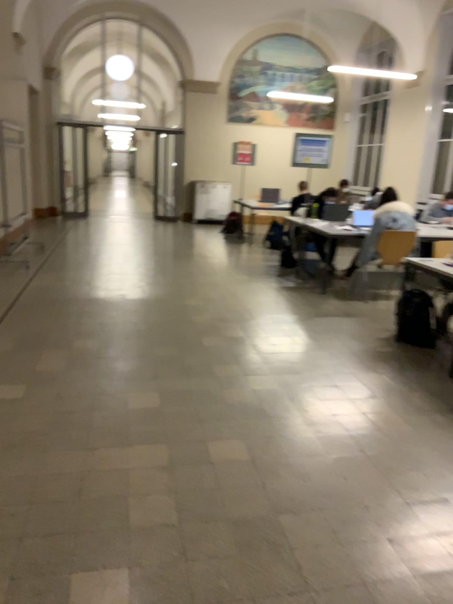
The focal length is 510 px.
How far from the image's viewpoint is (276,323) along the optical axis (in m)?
4.59

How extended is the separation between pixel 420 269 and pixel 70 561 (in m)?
3.54

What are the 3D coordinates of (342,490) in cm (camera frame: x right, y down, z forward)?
(52, 88, 227)

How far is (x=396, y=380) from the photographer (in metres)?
3.52

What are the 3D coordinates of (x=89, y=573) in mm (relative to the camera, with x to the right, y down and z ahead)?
(-465, 951, 1729)

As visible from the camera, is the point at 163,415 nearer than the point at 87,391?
Yes

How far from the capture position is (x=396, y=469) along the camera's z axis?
8.07ft

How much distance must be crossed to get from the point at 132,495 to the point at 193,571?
48cm

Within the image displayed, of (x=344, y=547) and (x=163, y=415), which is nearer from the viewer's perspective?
(x=344, y=547)

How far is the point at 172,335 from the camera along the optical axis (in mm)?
4094

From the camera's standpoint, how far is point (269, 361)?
12.2ft

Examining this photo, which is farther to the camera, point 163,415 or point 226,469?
point 163,415

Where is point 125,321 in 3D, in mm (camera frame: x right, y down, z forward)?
(-865, 220, 4348)

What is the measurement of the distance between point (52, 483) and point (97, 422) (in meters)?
0.54

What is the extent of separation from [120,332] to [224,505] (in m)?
2.19

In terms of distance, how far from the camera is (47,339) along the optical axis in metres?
3.84

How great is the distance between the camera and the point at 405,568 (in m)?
1.85

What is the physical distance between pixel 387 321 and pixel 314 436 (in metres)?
2.44

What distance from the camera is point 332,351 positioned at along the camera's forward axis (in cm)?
398

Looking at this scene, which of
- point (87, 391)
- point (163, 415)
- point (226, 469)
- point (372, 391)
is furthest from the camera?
point (372, 391)

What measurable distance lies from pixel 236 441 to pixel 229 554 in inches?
31.0

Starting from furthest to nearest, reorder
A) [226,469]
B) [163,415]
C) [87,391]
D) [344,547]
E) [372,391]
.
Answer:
[372,391] → [87,391] → [163,415] → [226,469] → [344,547]

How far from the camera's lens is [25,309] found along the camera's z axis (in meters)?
4.52
